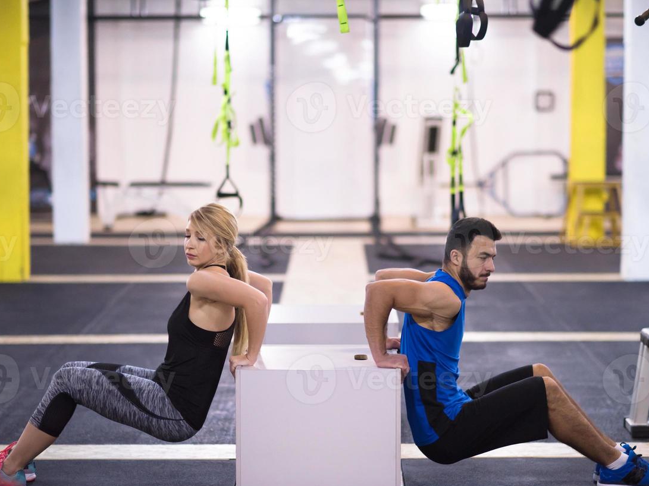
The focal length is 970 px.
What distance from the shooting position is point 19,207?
28.3ft

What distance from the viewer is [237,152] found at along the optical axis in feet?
46.2

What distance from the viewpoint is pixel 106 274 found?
363 inches

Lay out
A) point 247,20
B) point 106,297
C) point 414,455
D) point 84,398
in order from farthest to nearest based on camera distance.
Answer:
point 247,20 → point 106,297 → point 414,455 → point 84,398

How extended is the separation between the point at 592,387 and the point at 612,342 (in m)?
1.15

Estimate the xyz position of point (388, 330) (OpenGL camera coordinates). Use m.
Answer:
(0.28, -0.38, -4.17)

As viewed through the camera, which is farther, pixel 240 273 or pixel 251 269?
pixel 251 269

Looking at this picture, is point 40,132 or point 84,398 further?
point 40,132

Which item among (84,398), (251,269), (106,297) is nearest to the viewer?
(84,398)

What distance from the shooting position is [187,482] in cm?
372

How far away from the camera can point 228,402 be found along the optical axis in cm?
491

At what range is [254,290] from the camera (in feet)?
11.0

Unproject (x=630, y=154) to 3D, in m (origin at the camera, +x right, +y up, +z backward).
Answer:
(2.75, 0.79, -8.61)

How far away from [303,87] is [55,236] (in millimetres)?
4385

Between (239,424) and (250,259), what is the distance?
22.4 feet

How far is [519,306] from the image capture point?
7494 mm

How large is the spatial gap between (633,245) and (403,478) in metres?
5.50

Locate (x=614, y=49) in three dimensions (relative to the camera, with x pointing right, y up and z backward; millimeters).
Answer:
(4276, 2853, -14170)

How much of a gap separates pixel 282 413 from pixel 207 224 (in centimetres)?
70

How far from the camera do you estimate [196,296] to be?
11.1ft

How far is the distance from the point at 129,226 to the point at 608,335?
8.42 meters

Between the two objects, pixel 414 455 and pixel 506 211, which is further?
pixel 506 211

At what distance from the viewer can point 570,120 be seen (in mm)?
13234
